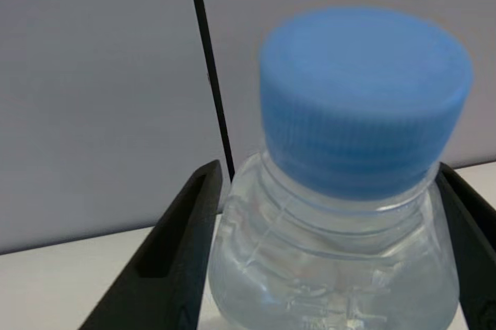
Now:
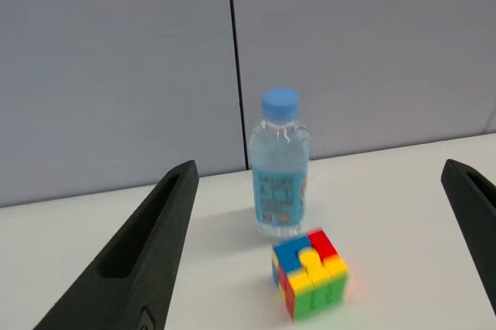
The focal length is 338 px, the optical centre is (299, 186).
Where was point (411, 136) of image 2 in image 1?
out of view
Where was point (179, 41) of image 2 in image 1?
out of view
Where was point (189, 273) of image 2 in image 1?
out of view
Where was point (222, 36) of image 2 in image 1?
out of view
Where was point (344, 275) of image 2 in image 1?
out of view
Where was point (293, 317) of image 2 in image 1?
out of view
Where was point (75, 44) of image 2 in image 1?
out of view
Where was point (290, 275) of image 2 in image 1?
out of view
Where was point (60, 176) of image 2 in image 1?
out of view
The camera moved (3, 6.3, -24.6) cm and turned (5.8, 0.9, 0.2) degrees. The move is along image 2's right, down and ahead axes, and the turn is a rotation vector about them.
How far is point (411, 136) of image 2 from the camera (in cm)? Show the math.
In image 1: out of view, so can't triangulate
Estimated depth ≈ 53.8 cm
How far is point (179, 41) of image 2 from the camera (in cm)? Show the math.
In image 1: out of view, so can't triangulate
Estimated depth ≈ 34.8 cm
